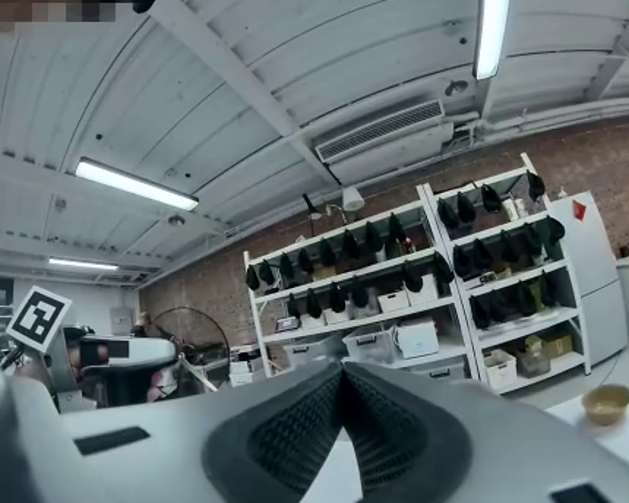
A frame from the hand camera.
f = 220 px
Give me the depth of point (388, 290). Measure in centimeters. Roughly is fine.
247
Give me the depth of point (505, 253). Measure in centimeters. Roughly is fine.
150
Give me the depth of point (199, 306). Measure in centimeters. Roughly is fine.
416
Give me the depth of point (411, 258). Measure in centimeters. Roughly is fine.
185
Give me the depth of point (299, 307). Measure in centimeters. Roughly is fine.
244
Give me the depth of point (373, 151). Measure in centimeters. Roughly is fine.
229
